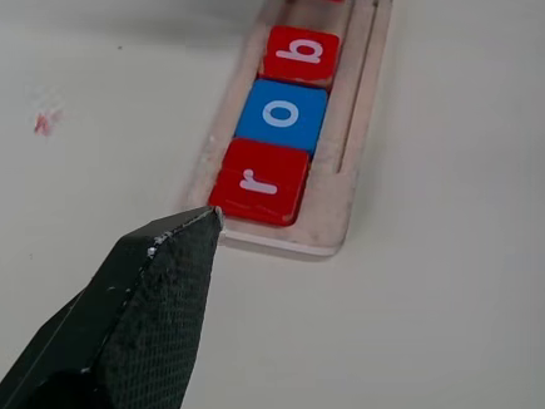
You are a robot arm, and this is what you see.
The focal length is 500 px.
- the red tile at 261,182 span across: 3.1cm
